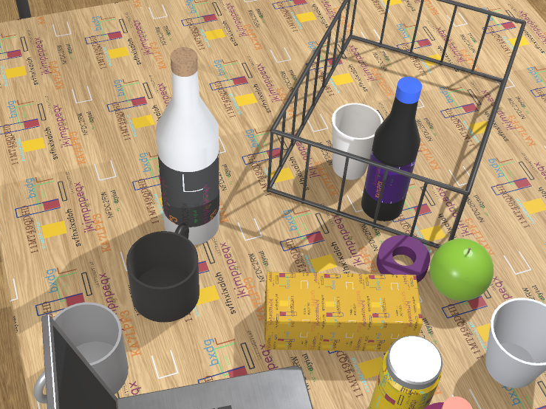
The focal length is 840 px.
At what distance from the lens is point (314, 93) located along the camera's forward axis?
1290 mm

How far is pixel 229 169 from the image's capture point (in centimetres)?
122.9

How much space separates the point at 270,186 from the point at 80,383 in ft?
1.464

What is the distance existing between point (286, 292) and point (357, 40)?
57.6 cm

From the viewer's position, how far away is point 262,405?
982mm

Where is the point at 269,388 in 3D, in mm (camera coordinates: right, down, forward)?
(-4, 219, 996)

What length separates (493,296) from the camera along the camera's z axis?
43.65 inches

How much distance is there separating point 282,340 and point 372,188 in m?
0.254

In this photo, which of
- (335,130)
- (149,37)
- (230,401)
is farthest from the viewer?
(149,37)

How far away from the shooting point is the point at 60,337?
83.0cm

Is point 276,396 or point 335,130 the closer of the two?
point 276,396

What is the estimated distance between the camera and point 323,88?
1.337 m

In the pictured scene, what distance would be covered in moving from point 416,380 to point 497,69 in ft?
2.317

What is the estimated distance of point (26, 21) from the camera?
1.418m

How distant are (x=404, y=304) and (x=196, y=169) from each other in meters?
0.300

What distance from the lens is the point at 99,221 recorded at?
1.157 m

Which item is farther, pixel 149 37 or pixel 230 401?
pixel 149 37

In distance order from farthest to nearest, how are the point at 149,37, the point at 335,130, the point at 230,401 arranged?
1. the point at 149,37
2. the point at 335,130
3. the point at 230,401

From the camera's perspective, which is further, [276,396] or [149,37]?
[149,37]

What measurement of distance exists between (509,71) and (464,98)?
0.150 m

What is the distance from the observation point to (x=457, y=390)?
1020 millimetres

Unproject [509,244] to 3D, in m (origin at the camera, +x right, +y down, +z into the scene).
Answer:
(0.329, 0.056, 1.164)

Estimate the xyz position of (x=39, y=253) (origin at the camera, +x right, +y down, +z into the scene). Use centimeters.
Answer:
(-31.1, 6.5, 111.9)
